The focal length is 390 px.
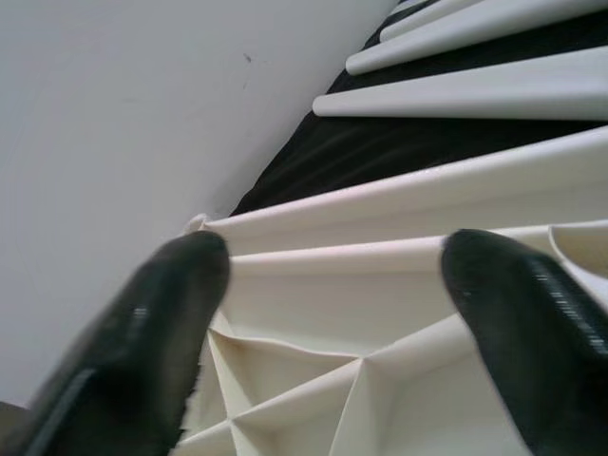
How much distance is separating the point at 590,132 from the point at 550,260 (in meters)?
0.17

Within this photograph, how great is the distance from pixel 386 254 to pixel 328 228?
0.09m

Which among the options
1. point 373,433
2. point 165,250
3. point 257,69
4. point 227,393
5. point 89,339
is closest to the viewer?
point 89,339

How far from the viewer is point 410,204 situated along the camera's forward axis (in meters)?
0.27

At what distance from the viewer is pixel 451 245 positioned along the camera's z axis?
0.10 metres

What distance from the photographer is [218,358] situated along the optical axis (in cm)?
29.0

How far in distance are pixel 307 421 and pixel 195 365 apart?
16.2 centimetres

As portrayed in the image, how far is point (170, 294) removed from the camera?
68 millimetres

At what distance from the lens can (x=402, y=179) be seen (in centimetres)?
27.2

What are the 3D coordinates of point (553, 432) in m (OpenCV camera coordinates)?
(0.042, 0.035, 0.065)

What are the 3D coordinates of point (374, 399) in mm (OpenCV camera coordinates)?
(34, 87, 195)

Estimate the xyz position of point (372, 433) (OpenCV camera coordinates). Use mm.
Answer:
(31, 100, 186)

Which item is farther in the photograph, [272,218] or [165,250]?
[272,218]

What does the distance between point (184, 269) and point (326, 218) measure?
10.22 inches

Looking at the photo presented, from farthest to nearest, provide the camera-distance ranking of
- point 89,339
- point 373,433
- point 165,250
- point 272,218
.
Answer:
1. point 272,218
2. point 373,433
3. point 165,250
4. point 89,339

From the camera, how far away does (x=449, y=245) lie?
0.10 metres

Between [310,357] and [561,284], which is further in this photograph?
[310,357]

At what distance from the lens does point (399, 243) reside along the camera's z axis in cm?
24.5

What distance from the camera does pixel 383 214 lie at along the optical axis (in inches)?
11.34

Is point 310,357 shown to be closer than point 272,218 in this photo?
Yes

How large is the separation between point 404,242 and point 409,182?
0.05 metres

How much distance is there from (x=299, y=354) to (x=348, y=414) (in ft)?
0.23

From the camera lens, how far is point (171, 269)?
71 millimetres
